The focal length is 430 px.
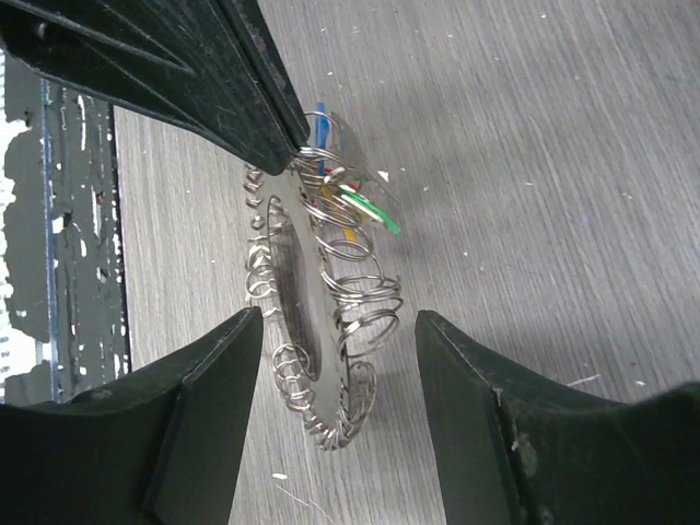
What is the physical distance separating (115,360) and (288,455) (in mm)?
138

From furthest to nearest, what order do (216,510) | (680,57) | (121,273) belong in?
(121,273), (680,57), (216,510)

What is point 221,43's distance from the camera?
101 mm

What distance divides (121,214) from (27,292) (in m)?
0.095

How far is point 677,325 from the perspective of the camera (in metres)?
0.205

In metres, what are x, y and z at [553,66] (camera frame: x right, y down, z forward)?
(0.120, -0.115, 0.242)

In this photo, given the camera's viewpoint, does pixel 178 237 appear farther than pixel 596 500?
Yes

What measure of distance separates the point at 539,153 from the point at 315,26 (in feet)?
0.565

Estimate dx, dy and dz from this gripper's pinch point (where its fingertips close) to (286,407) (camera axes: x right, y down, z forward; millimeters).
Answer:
(-32, 64, 102)

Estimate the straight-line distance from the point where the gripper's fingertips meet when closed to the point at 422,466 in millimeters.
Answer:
124

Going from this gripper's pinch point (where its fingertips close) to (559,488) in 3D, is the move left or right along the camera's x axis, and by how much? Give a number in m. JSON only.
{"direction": "right", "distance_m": 0.031}

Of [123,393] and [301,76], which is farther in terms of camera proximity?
[301,76]

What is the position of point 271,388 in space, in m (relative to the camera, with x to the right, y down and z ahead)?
(-0.043, 0.072, 0.256)

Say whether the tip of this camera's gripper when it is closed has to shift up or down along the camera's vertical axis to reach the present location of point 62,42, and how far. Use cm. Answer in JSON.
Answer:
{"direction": "up", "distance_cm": 7.9}

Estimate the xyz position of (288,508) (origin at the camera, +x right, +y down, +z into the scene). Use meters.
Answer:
(-0.032, 0.136, 0.241)

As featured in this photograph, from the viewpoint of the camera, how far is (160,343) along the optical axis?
0.282 meters

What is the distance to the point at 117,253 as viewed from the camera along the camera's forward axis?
0.305m

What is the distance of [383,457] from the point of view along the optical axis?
0.232 meters

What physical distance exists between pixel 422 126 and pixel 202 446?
0.222 meters

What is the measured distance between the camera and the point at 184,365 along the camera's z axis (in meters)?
0.094

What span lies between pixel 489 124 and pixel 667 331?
141 millimetres

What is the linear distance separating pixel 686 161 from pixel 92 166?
38.3cm

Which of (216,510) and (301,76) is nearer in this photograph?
(216,510)

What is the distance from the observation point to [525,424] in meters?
0.061

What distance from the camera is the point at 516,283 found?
0.749 feet

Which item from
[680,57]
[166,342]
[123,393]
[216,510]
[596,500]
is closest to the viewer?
[596,500]

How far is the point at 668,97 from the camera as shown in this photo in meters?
0.223
